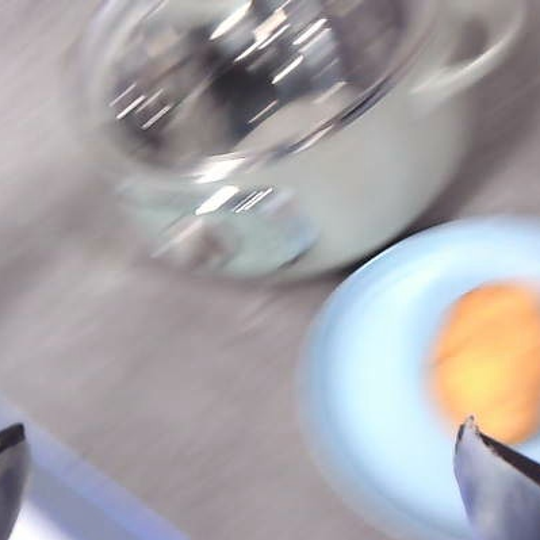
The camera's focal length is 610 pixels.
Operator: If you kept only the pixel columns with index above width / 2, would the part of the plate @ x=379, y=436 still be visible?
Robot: yes
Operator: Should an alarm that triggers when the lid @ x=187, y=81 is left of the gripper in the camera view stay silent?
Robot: no
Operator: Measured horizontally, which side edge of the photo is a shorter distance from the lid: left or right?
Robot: left
